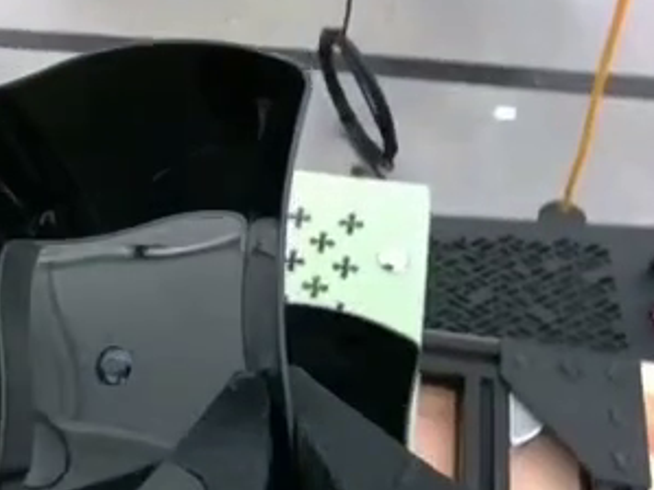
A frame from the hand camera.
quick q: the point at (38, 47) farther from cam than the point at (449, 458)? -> Yes
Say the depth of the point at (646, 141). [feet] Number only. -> 5.3
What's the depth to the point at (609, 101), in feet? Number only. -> 5.5
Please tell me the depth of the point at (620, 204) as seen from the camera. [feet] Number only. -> 5.0
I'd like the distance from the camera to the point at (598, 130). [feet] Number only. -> 5.3
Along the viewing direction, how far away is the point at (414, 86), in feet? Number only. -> 5.5
